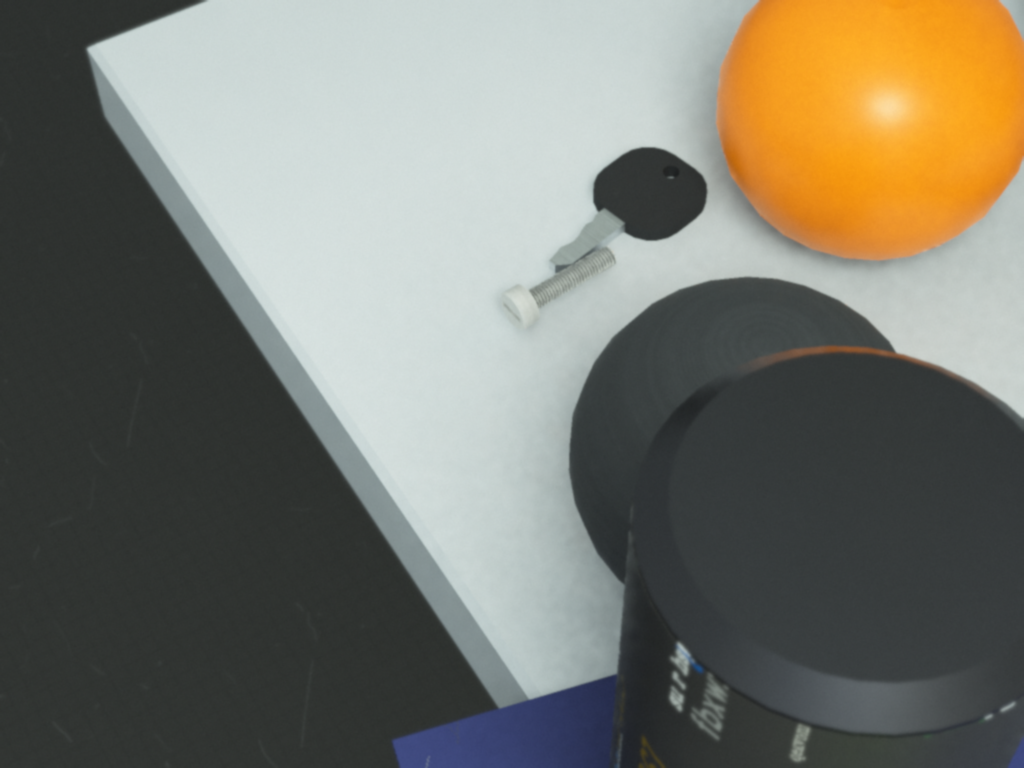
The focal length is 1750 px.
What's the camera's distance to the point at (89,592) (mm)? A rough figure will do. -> It's roughly 1076 mm from the lens.
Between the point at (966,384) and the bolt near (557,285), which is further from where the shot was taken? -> Looks like the bolt near (557,285).
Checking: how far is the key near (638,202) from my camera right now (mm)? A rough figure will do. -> Maybe 408 mm.
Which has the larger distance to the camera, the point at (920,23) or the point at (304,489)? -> The point at (304,489), I'd say.
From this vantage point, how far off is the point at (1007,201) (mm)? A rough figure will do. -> 413 mm from the camera.
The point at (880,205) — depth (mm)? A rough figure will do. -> It's roughly 364 mm from the lens.
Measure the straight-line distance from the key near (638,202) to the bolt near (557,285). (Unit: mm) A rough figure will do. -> Straight line: 34 mm.
